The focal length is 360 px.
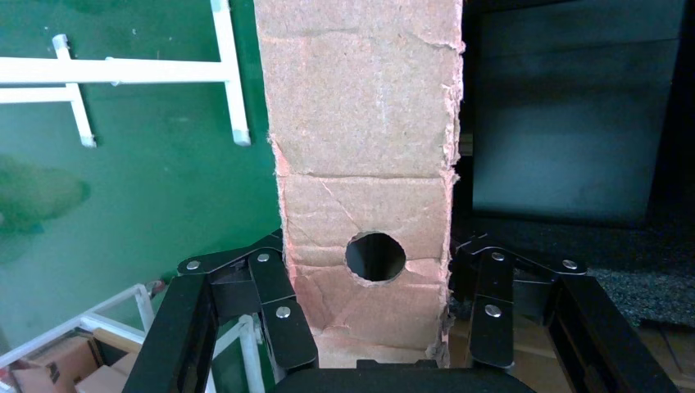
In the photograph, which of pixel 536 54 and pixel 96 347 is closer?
pixel 536 54

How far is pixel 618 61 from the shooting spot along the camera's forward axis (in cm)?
30.1

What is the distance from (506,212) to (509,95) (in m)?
0.126

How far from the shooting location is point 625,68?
30.1 cm

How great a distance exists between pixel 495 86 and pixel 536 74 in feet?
0.120

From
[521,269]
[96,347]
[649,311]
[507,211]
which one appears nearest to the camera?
[521,269]

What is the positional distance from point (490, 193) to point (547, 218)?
2.48 inches

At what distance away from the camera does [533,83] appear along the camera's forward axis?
0.334 m

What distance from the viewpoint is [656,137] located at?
311 millimetres

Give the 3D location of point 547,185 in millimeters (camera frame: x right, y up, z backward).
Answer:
(204, 16, -364)

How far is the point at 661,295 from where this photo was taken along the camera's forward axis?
27.4cm

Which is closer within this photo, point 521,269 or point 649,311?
point 521,269

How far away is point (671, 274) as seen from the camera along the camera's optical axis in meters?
0.272

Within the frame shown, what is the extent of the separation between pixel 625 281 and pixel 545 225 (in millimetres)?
103

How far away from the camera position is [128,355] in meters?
1.479

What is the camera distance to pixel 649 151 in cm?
31.7

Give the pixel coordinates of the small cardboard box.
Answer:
[365,148]

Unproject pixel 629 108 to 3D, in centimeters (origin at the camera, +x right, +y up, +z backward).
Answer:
(24.7, 8.1, -31.0)
